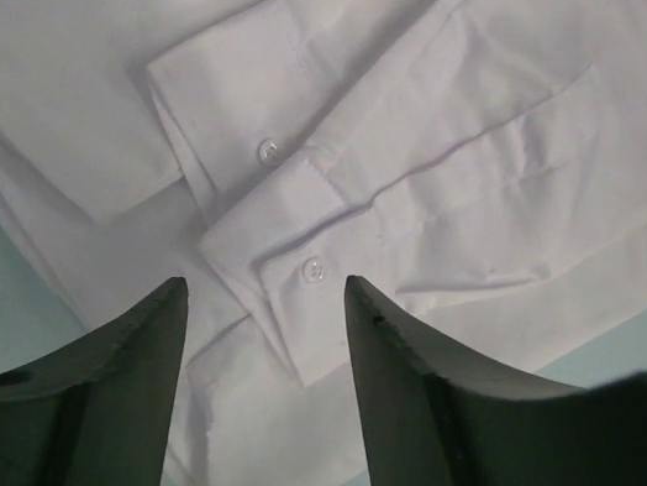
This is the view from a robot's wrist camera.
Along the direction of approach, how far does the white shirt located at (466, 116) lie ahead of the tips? 9.1 cm
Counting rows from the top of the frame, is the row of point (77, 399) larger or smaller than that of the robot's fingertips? larger
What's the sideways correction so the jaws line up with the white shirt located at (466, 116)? 8.7 cm to the right
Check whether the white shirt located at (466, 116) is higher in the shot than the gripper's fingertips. yes
